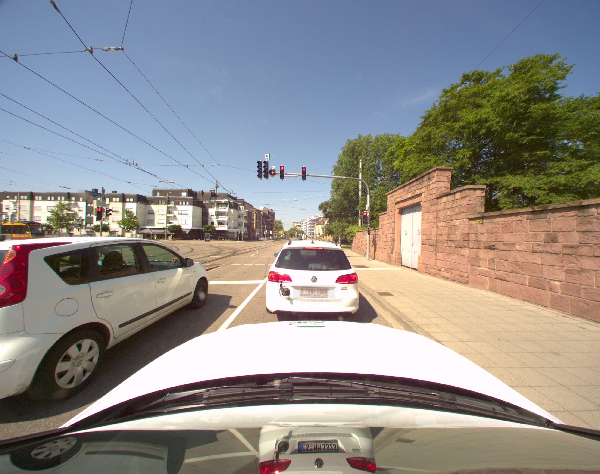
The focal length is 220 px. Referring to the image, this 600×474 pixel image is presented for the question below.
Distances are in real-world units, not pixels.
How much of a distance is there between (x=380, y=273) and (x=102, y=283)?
8331 mm

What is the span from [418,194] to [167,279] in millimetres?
9315

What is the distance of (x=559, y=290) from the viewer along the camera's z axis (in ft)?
13.5

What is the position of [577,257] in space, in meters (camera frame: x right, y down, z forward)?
(4.69, 0.37, 3.86)

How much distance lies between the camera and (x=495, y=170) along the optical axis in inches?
487

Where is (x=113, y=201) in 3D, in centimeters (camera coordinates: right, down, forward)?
(-5207, -918, 6132)

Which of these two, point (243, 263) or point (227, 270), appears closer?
point (227, 270)

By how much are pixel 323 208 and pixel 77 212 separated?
7330cm

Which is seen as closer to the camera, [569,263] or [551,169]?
[569,263]

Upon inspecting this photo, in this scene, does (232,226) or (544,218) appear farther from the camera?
(232,226)

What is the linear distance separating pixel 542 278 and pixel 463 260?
2176mm

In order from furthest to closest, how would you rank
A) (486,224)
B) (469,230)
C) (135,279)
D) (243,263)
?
(243,263) → (469,230) → (486,224) → (135,279)

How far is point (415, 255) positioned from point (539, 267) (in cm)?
555

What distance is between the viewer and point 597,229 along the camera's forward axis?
359 centimetres

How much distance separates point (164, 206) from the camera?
212 feet

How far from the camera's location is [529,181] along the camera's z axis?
10425 mm

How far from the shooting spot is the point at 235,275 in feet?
28.4

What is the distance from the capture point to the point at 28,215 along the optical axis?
6144 cm

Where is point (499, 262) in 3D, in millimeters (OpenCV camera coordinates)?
(4704, 646, 5408)

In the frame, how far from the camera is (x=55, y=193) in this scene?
2416 inches

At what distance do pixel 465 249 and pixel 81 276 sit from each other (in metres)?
8.11

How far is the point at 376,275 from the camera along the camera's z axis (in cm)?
819

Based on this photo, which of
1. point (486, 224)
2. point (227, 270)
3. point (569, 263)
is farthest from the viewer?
point (227, 270)
